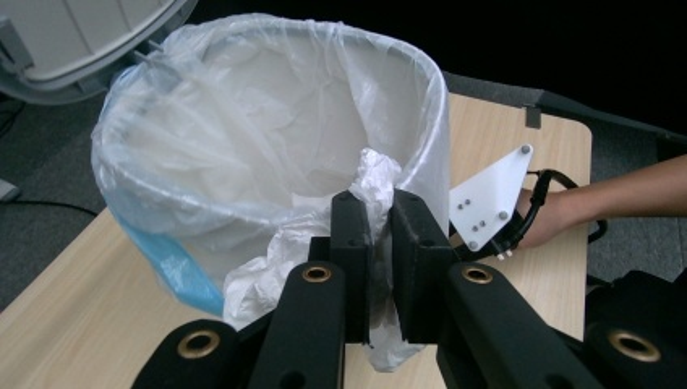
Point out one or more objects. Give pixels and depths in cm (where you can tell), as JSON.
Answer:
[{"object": "white wad", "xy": [373, 190], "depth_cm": 11.5}, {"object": "clear plastic liner", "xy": [268, 154]}]

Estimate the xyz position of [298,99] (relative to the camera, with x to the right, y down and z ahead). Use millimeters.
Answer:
(-43, -91, 336)

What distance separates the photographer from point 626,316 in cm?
40.8

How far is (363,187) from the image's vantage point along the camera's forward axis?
115 mm

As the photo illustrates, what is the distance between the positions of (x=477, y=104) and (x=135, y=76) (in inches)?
19.41

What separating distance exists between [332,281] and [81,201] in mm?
1659

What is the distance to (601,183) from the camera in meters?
0.372

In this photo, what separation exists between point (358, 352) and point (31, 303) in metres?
0.385

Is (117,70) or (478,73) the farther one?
(478,73)

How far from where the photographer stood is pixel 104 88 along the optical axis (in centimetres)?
23.4

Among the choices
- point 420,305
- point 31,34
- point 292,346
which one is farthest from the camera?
point 31,34

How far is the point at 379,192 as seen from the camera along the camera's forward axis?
0.115m

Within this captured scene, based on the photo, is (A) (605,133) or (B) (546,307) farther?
(A) (605,133)

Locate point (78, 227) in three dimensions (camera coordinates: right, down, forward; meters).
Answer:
(-0.987, 0.123, 1.299)

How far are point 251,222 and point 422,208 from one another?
99mm

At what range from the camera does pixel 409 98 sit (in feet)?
0.883

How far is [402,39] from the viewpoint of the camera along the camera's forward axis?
134.5 cm

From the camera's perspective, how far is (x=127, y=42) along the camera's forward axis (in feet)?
0.766
